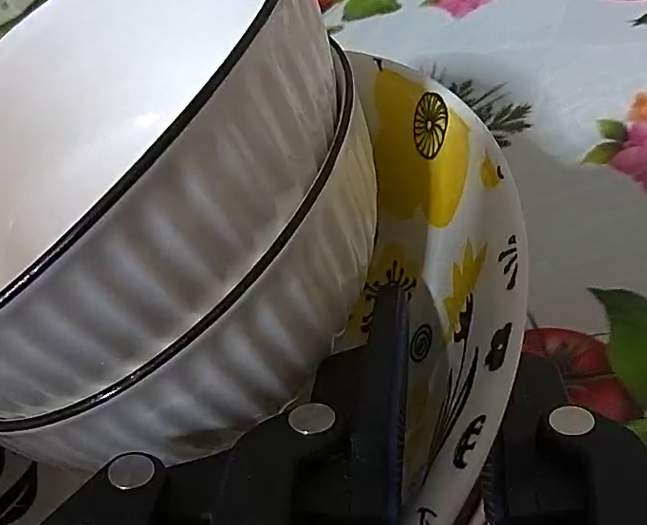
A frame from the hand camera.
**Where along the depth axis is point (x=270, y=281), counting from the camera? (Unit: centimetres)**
9.7 centimetres

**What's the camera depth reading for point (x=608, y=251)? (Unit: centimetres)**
19.1 centimetres

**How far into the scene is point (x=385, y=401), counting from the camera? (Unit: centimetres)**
8.7 centimetres

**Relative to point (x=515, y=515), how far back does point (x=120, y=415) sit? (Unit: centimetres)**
2.5 centimetres

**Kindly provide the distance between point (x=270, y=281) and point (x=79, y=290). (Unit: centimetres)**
3.2 centimetres

